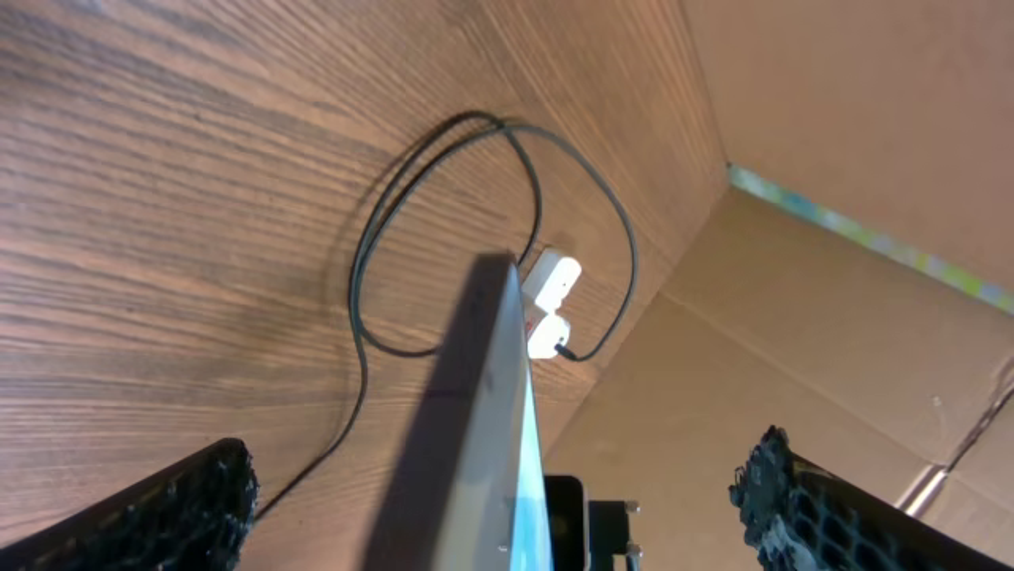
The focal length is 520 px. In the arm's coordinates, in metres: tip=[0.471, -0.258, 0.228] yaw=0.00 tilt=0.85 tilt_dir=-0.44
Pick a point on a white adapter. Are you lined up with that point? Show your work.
White adapter: at (555, 272)
Spot straight below the gripper: (104, 85)
Offset right in the picture ≈ 0.277 m
Offset up in the picture ≈ -0.271 m
Picture right, in the arm's axes = (cos(yaw), sin(yaw)) = (cos(0.00), sin(0.00)) = (1.000, 0.000)
Picture up, in the arm's axes = (-sin(yaw), cos(yaw)) = (0.000, 1.000)
Move = offset right × picture right + offset up × picture up = 0.277 × (1.000, 0.000) + (-0.271) × (0.000, 1.000) = (0.277, -0.271) m
Goal = tip + move = (0.471, -0.258) + (0.277, -0.271) = (0.748, -0.529) m
Length of the move = √(0.277² + (-0.271)²) = 0.388 m
Lined up (within 0.02 m)? 0.388 ≥ 0.02, so no
